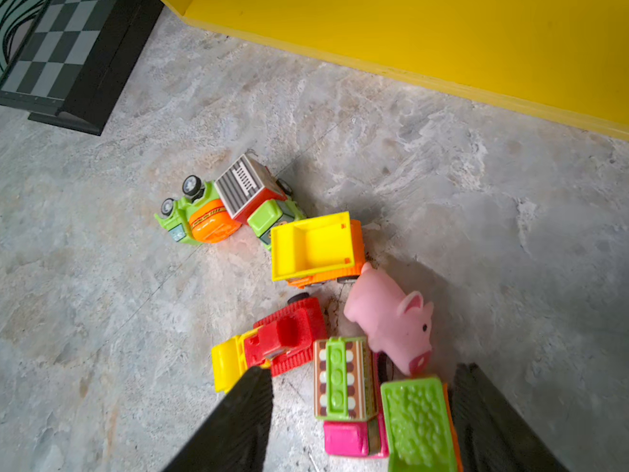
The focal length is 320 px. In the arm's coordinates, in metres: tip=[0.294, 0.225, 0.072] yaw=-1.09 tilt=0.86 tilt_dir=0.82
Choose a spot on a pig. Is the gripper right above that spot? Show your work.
Pig: pixel (391, 313)
Spot straight below the gripper: (395, 362)
Offset right in the image ≈ -0.001 m
Offset up in the image ≈ 0.018 m
Image right, in the arm's axes = (cos(yaw), sin(yaw)) = (cos(-1.09), sin(-1.09)) = (0.462, -0.887)
Image up, in the arm's axes = (-sin(yaw), cos(yaw)) = (0.887, 0.462)
Move = offset right × image right + offset up × image up = -0.001 × (0.462, -0.887) + 0.018 × (0.887, 0.462) = (0.016, 0.009) m
New position = tip + move = (0.294, 0.225) + (0.016, 0.009) = (0.310, 0.234) m
Length of the move = √(0.016² + 0.009²) = 0.018 m
Lined up (within 0.02 m)? 0.018 < 0.02, so yes
